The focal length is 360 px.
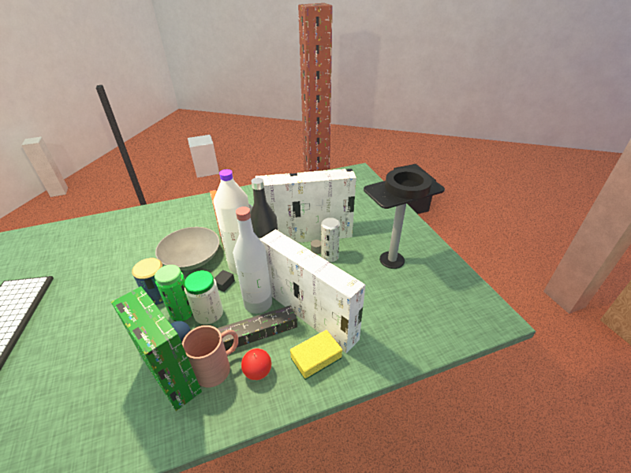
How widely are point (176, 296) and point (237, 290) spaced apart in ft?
0.599

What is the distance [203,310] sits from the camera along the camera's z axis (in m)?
0.874

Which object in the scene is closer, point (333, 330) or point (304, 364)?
point (304, 364)

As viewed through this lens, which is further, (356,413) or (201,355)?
(356,413)

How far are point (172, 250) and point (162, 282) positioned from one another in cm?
30.8

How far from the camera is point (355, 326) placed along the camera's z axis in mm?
814

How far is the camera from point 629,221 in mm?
1623

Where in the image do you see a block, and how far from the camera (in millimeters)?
[224, 280], 995 millimeters

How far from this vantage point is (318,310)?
2.752 feet

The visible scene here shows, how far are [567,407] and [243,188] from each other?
1723 mm

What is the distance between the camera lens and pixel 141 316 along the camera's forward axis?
677 mm

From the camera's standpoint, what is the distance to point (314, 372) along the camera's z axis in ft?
2.616

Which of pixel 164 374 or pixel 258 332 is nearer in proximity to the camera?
pixel 164 374

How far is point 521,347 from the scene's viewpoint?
6.109 ft

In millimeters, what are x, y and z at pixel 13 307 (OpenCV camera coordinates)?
(-792, 187, 943)

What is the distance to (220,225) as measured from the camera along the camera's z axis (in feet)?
3.136

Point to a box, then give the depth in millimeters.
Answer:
[315,289], 804 millimeters

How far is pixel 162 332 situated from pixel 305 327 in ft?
1.189

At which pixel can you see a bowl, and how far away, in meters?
(188, 247), 1.140 meters

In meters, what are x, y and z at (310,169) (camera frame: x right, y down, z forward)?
(-0.035, -0.467, 2.492)
